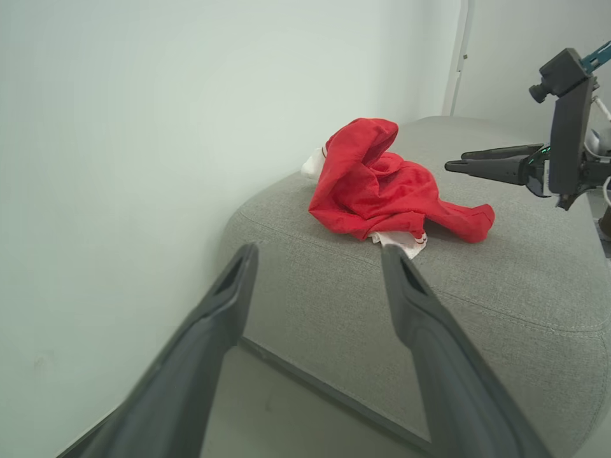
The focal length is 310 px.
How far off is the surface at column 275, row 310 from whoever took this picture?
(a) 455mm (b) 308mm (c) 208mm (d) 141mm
a
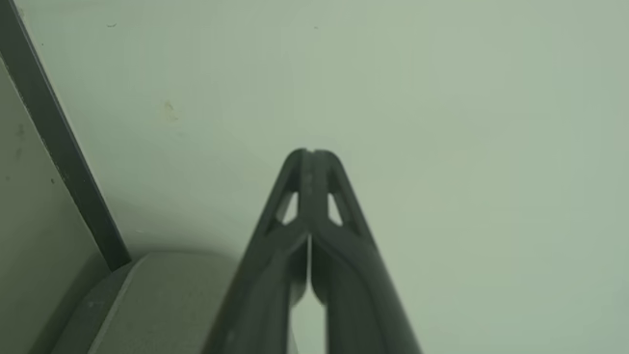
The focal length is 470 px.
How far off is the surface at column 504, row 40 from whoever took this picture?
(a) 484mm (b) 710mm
a
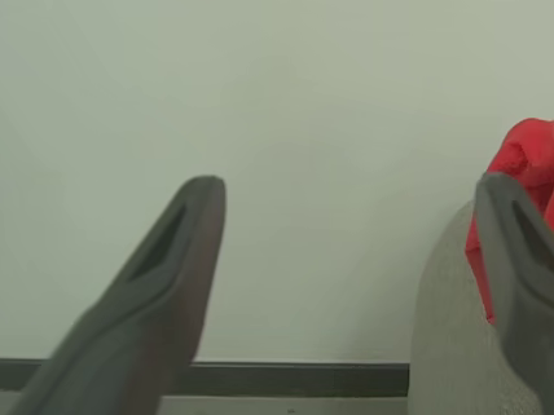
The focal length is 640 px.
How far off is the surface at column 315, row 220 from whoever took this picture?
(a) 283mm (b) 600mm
b
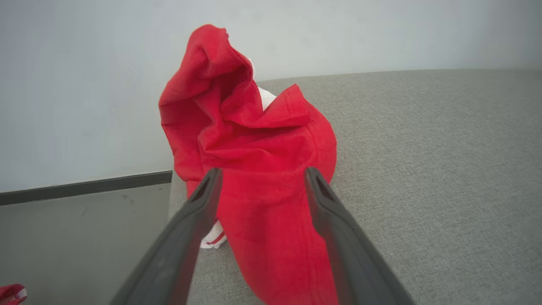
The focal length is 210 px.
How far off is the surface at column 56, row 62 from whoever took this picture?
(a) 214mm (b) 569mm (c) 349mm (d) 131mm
c
